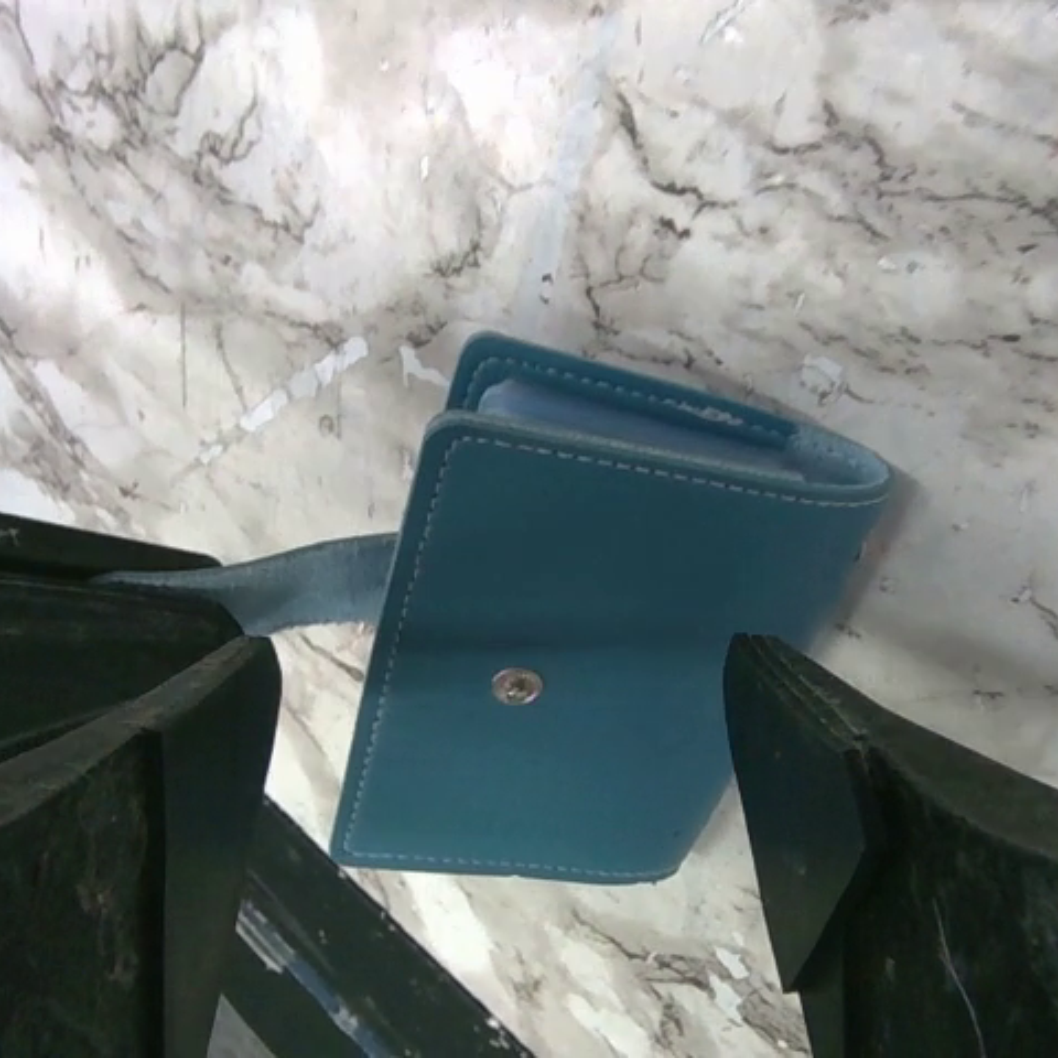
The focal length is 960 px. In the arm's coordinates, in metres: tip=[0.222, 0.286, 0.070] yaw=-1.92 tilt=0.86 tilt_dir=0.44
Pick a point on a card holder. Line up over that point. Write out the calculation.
Card holder: at (640, 519)
Where the gripper would land: (557, 626)
Gap right in the image ≈ 0.014 m
Gap up in the image ≈ 0.020 m
Image right, in the arm's axes = (cos(yaw), sin(yaw)) = (cos(-1.92), sin(-1.92)) = (-0.342, -0.940)
Image up, in the arm's axes = (-sin(yaw), cos(yaw)) = (0.940, -0.342)
Move = gap right × image right + gap up × image up = 0.014 × (-0.342, -0.940) + 0.020 × (0.940, -0.342) = (0.014, -0.020) m
Target = tip + move = (0.222, 0.286) + (0.014, -0.020) = (0.236, 0.266) m
Length of the move = √(0.014² + (-0.020)²) = 0.024 m
Lined up already (within 0.02 m)? 0.024 ≥ 0.02, so no
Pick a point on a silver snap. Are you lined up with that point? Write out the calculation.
Silver snap: at (516, 684)
Where the gripper would land: (557, 626)
Gap right in the image ≈ -0.008 m
Gap up in the image ≈ -0.013 m
Image right, in the arm's axes = (cos(yaw), sin(yaw)) = (cos(-1.92), sin(-1.92)) = (-0.342, -0.940)
Image up, in the arm's axes = (-sin(yaw), cos(yaw)) = (0.940, -0.342)
Move = gap right × image right + gap up × image up = -0.008 × (-0.342, -0.940) + (-0.013) × (0.940, -0.342) = (-0.009, 0.012) m
Target = tip + move = (0.222, 0.286) + (-0.009, 0.012) = (0.213, 0.298) m
Length of the move = √((-0.009)² + 0.012²) = 0.015 m
Lined up (within 0.02 m)? 0.015 < 0.02, so yes
